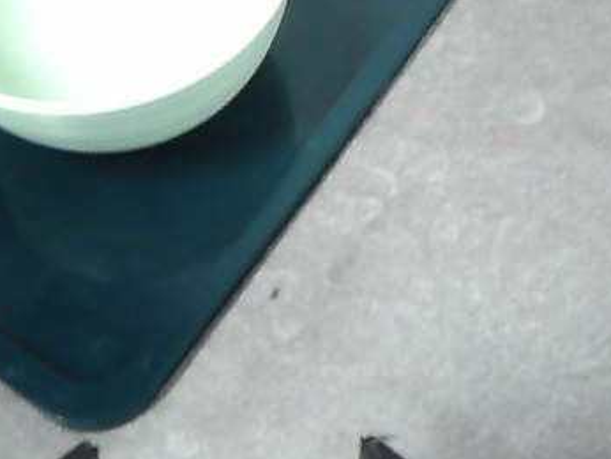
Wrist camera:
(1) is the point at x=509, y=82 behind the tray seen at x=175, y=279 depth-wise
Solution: yes
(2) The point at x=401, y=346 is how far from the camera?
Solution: 26.1 centimetres
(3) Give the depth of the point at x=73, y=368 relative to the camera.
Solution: 25.0 centimetres
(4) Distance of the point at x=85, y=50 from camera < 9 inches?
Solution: no
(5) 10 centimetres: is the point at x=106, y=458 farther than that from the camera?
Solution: yes
